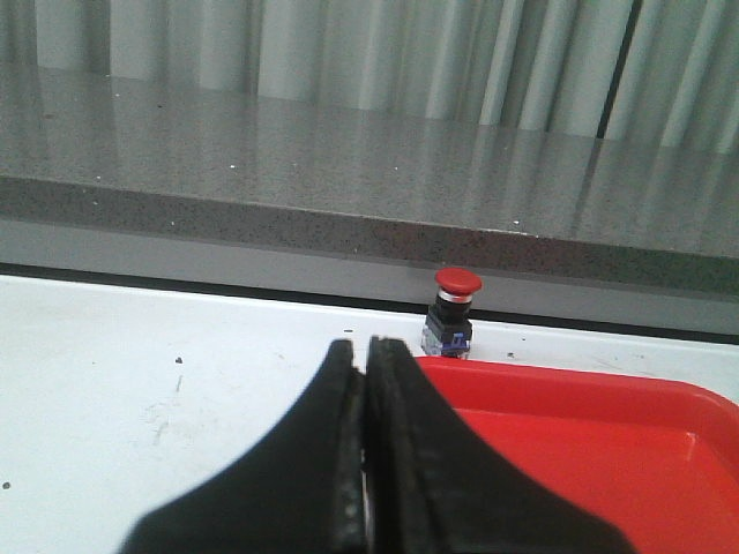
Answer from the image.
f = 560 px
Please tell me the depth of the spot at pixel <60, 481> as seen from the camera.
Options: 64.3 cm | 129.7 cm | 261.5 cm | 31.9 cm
31.9 cm
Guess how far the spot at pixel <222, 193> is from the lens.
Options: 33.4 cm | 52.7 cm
52.7 cm
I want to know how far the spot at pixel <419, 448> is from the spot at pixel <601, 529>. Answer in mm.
24 mm
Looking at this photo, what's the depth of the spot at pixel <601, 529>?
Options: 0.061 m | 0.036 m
0.061 m
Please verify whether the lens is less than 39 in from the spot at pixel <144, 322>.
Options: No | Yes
Yes
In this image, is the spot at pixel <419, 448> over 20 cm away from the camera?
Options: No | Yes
No
